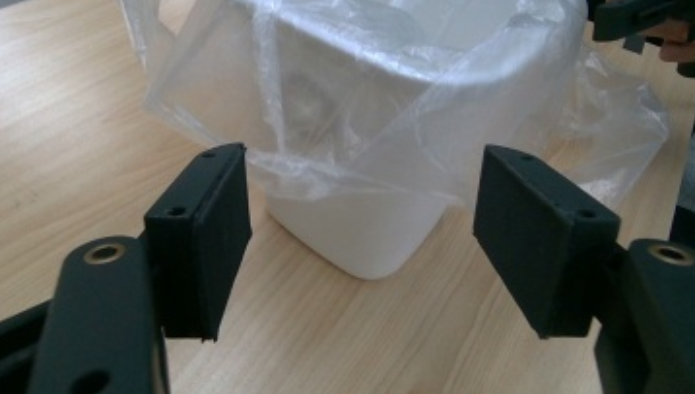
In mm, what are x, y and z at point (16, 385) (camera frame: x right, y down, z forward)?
(-48, 27, 60)

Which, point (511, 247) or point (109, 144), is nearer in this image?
point (511, 247)

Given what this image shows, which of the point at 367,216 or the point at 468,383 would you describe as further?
the point at 468,383

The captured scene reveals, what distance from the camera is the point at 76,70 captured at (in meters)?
0.353

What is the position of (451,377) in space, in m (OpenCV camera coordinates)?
(0.056, 0.097, 0.228)

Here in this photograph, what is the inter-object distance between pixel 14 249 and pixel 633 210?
421 millimetres

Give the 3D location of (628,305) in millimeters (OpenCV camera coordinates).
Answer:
(46, 18, 71)

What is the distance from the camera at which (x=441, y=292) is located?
259mm

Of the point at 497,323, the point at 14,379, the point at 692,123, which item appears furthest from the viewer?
the point at 692,123

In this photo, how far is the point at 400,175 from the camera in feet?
0.536

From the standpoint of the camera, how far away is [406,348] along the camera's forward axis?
235mm

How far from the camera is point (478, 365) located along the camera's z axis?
0.234 m

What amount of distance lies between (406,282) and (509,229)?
0.560 feet

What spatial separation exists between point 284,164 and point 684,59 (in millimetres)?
324

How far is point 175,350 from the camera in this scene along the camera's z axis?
0.721ft

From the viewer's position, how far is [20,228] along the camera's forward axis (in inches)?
10.03

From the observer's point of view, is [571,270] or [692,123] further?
[692,123]

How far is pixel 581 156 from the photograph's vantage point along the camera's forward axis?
351mm

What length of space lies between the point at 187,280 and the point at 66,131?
30.2cm

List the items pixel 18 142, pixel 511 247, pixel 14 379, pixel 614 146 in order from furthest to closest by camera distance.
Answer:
pixel 614 146, pixel 18 142, pixel 511 247, pixel 14 379

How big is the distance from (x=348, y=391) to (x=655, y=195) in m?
0.285

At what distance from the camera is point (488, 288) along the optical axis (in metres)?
0.264

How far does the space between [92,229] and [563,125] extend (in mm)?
371
